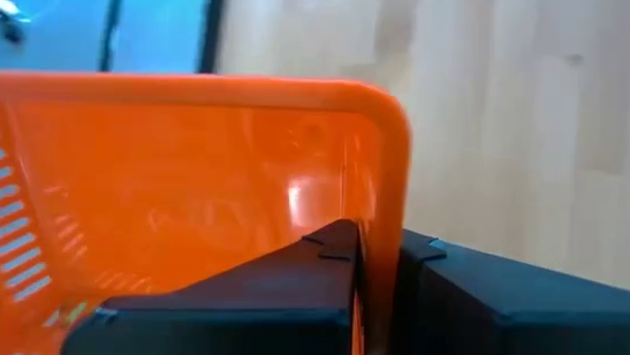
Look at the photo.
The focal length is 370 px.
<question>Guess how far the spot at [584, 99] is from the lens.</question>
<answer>around 41.1 cm</answer>
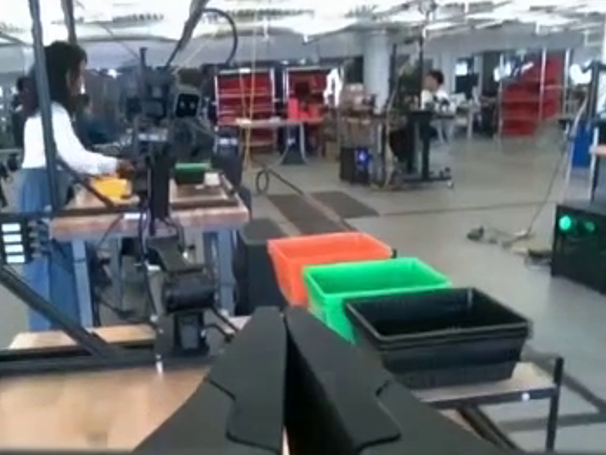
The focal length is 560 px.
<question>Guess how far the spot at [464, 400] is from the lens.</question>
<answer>around 56.4 cm</answer>
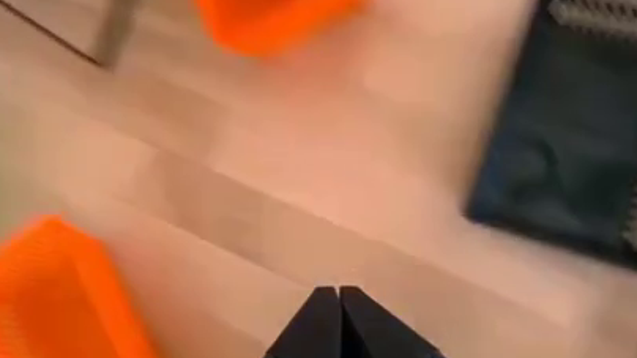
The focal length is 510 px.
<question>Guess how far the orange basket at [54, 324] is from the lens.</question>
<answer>around 36.4 cm</answer>
